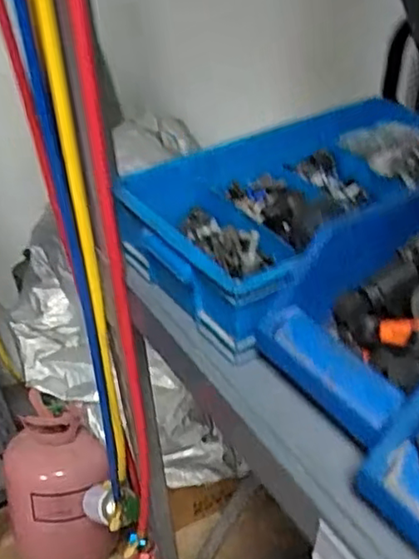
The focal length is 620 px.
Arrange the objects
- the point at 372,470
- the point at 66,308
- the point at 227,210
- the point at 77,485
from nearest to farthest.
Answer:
the point at 372,470
the point at 227,210
the point at 77,485
the point at 66,308

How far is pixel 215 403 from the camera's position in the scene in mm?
1285

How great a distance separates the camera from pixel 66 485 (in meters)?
1.257

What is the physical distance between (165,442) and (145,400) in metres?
0.632

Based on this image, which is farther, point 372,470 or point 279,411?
point 279,411

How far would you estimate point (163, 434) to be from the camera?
1.308 m

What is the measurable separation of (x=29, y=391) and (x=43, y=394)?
34 mm

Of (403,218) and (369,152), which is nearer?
(403,218)

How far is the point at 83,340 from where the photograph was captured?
1448 millimetres

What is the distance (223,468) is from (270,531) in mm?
242

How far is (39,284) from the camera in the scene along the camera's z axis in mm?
1443

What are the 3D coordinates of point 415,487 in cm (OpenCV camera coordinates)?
(12.5, 12.6, 35.9)

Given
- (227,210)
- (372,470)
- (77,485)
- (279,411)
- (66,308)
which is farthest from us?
(66,308)

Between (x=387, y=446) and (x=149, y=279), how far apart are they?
310 millimetres

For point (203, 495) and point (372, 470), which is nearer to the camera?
point (372, 470)

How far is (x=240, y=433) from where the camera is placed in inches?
51.58

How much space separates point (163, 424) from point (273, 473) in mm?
277

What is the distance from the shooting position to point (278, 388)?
0.483m

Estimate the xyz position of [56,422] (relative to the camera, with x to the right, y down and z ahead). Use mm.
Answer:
(-318, 302, 1298)

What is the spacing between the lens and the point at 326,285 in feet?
1.647

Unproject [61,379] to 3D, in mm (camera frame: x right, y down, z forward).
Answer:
(-325, 224, 1380)

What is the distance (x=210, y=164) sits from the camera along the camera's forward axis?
0.643m

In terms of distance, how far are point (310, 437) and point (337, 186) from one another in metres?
0.312
